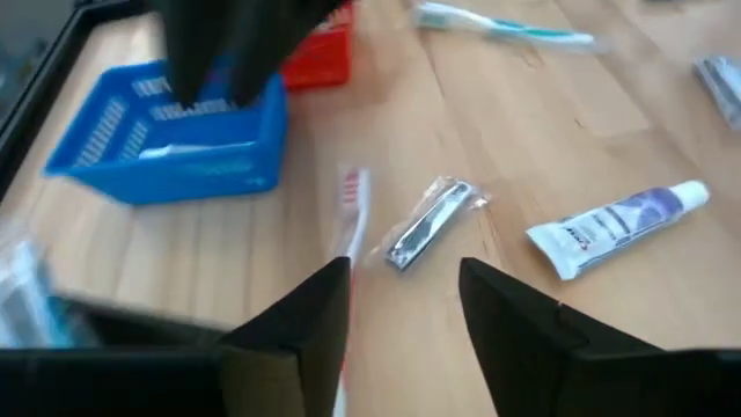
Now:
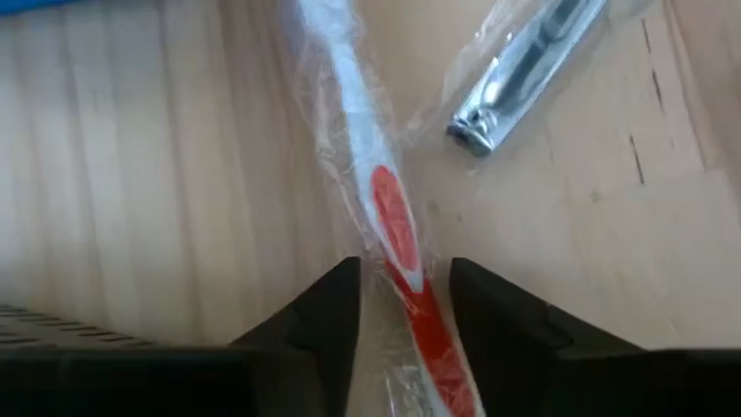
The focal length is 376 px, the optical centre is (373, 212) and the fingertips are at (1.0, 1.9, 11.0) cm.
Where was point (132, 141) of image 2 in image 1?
[225, 265]
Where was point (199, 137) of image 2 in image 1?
[262, 263]
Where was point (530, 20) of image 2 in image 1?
[426, 213]
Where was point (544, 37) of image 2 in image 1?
[430, 220]
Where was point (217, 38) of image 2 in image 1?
[280, 216]
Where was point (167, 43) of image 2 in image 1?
[253, 218]
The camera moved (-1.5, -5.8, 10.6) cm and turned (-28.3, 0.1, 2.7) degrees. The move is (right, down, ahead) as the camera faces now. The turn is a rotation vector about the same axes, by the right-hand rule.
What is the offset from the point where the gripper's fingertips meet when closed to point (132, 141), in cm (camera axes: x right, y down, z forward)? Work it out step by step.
In image 1: (225, 265)
Lens distortion: small
Corrected for the turn = (225, 265) rotated by (28.3, -0.1, -2.7) degrees = (215, 81)
Disparity in x = 215 - 132 = 83 px
Pixels from centre = 215 - 373 = -158 px
Depth = (focal length × move right - pixels from centre × move ahead) / disparity = (376 × (-1.5) - (-158) × 10.6) / 83 = (-564 - (-1674.8)) / 83 = 1110.8 / 83 = 13.4 cm
Right of the camera = (x - centre x) × depth / focal length = (132 - 373) × 13.4 / 376 = -8.6 cm
Down from the camera = (y - centre y) × depth / focal length = (141 - 212) × 13.4 / 376 = -2.5 cm
From the fingertips = (right, down, depth) - fingertips = (-8.6, -2.5, 13.4) - (1.0, 1.9, 11.0) = (-9.6, -4.4, 2.4) cm
Between the fingers? no
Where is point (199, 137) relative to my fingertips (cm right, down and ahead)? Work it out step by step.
In image 1: (262, 263)
Lens distortion: small
Corrected for the turn = (262, 263) rotated by (28.3, -0.1, -2.7) degrees = (253, 77)
Disparity in y = 77 - 137 = -60 px
Pixels from centre = 77 - 212 = -135 px
Depth = (focal length × move down - pixels from centre × move ahead) / disparity = (376 × (-5.8) - (-135) × 10.6) / (-60) = (-2180.8 - (-1431)) / (-60) = -749.8 / (-60) = 12.5 cm
Right of the camera = (x - centre x) × depth / focal length = (199 - 373) × 12.5 / 376 = -5.8 cm
Down from the camera = (y - centre y) × depth / focal length = (137 - 212) × 12.5 / 376 = -2.5 cm
From the fingertips = (right, down, depth) - fingertips = (-5.8, -2.5, 12.5) - (1.0, 1.9, 11.0) = (-6.8, -4.4, 1.5) cm
Between the fingers? no
